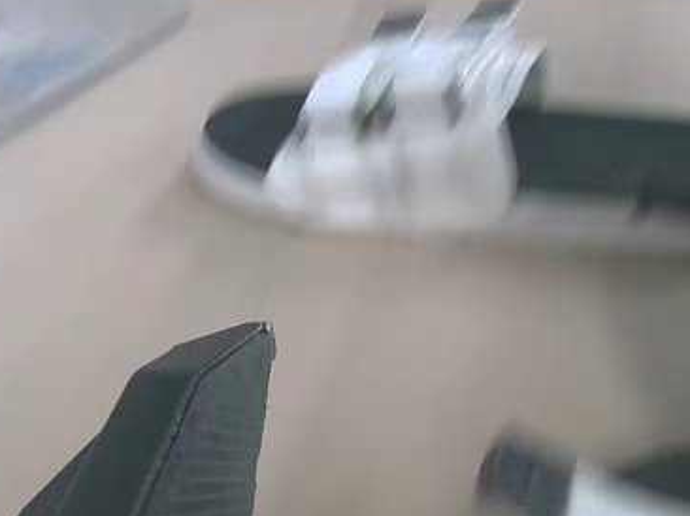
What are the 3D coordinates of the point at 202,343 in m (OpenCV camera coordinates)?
(-0.016, 0.010, 0.090)

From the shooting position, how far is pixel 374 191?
0.307 metres

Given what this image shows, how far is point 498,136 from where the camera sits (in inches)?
11.03

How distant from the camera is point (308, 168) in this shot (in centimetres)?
30.9

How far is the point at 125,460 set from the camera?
6.6 cm

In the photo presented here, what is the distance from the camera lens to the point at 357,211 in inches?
12.31

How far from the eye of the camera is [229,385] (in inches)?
3.30

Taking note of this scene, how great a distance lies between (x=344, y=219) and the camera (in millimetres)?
317

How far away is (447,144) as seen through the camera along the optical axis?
290mm

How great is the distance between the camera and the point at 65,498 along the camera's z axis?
6.4 centimetres

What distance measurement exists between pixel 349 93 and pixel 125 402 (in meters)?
0.250

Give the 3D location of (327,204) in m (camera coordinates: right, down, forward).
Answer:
(-0.006, -0.022, 0.312)

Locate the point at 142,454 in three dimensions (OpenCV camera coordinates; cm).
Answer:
(-1.7, 1.7, 6.6)
